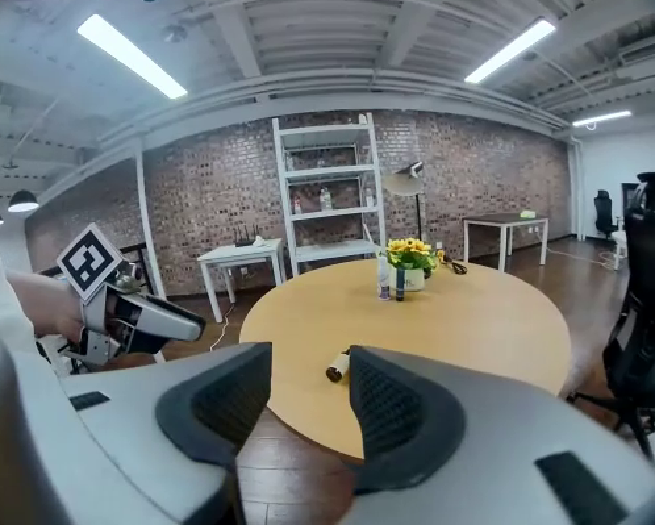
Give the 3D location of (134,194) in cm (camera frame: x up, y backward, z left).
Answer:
(102.9, -221.6, 303.2)

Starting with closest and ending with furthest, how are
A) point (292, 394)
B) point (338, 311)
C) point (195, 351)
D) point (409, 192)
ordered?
point (292, 394), point (338, 311), point (409, 192), point (195, 351)

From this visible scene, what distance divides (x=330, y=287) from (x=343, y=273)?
0.568ft

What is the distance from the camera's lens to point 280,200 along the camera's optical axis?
8.188 feet

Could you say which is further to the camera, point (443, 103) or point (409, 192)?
point (443, 103)

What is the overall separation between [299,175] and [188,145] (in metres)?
1.893

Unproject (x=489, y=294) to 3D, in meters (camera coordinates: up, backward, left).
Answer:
(-0.112, -0.559, -0.536)

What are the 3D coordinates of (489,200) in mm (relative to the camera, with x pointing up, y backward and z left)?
(996, -2775, -2782)

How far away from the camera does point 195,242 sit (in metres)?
2.504

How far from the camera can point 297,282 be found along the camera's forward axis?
0.904m

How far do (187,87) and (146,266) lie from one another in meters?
2.715

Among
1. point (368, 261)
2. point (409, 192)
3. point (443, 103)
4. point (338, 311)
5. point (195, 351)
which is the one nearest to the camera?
point (338, 311)

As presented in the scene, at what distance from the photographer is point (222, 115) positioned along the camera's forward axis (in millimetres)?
2086

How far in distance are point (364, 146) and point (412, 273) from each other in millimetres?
2377

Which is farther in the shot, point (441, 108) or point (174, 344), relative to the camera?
point (441, 108)

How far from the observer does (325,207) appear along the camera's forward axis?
204.2 cm

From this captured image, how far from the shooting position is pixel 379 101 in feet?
7.413

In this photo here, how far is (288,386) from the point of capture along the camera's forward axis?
34.8 centimetres

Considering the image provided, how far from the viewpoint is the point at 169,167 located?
218.7 centimetres

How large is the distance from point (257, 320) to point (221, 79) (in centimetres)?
302.1

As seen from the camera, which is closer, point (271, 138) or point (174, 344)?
point (174, 344)

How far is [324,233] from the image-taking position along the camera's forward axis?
262.6 centimetres

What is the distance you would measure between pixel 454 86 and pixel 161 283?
16.897ft
